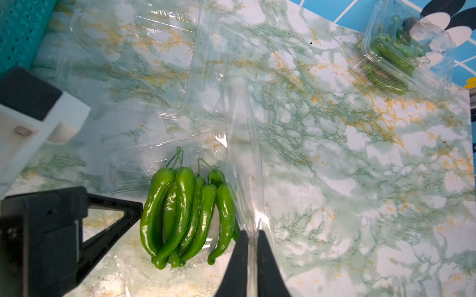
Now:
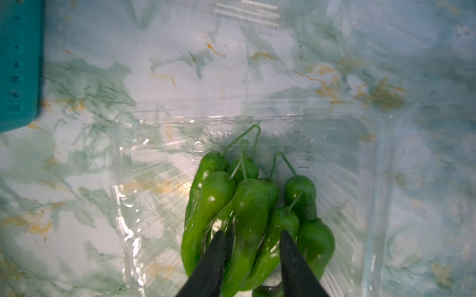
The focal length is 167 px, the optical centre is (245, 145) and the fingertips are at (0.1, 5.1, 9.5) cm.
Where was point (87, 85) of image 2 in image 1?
[42, 156]
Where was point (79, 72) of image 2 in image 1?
[36, 149]
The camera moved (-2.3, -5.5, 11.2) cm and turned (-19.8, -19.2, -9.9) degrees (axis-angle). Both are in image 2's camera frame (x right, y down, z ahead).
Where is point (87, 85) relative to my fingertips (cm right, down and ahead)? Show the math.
In image 1: (42, 156)
Lens distortion: small
Corrected for the turn = (42, 156) rotated by (19.8, 19.2, 9.9) degrees = (141, 77)
Shift in x = 141 - 87 = 54 px
Pixels from centre = 141 - 245 = -104 px
Depth = (focal length × move right - pixels from centre × move ahead) / shift = (167 × (-2.3) - (-104) × 11.2) / 54 = (-384.1 - (-1164.8)) / 54 = 780.7 / 54 = 14.5 cm
Right of the camera ≈ -13.9 cm
Down from the camera ≈ -4.9 cm
Offset = (right, down, depth) - fingertips = (-13.9, -4.9, 14.5) - (0.1, 5.1, 9.5) = (-14.0, -10.0, 5.0) cm
Between the fingers? no
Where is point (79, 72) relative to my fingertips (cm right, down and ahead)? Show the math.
In image 1: (36, 149)
Lens distortion: small
Corrected for the turn = (36, 149) rotated by (19.8, 19.2, 9.9) degrees = (137, 71)
Shift in x = 137 - 79 = 58 px
Pixels from centre = 137 - 245 = -108 px
Depth = (focal length × move right - pixels from centre × move ahead) / shift = (167 × (-2.3) - (-108) × 11.2) / 58 = (-384.1 - (-1209.6)) / 58 = 825.5 / 58 = 14.2 cm
Right of the camera ≈ -14.2 cm
Down from the camera ≈ -5.8 cm
Offset = (right, down, depth) - fingertips = (-14.2, -5.8, 14.2) - (0.1, 5.1, 9.5) = (-14.3, -10.9, 4.7) cm
Between the fingers? no
